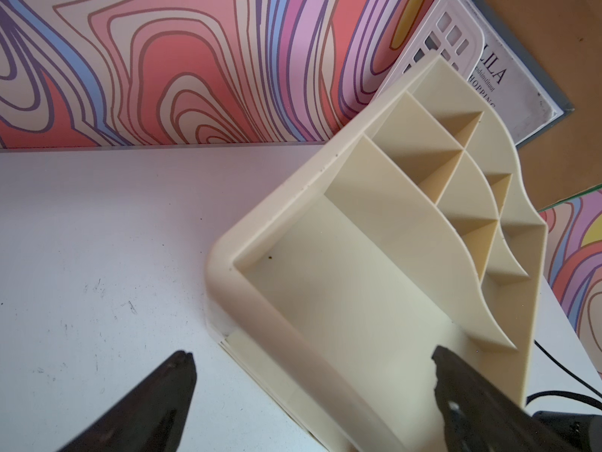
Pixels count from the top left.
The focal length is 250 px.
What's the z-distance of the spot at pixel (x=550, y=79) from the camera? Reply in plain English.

From where the picture was taken, the spot at pixel (x=550, y=79) is about 10in away.

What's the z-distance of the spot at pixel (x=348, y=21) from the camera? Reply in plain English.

From where the picture was taken, the spot at pixel (x=348, y=21) is about 13in away.

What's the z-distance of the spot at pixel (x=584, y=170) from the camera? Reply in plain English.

From where the picture was taken, the spot at pixel (x=584, y=170) is about 10in away.

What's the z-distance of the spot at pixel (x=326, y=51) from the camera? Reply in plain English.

From where the picture was taken, the spot at pixel (x=326, y=51) is about 14in away.

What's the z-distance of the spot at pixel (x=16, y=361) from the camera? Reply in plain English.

From where the picture was taken, the spot at pixel (x=16, y=361) is about 10in away.

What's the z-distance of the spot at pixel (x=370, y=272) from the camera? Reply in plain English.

From where the picture was taken, the spot at pixel (x=370, y=272) is about 6in away.

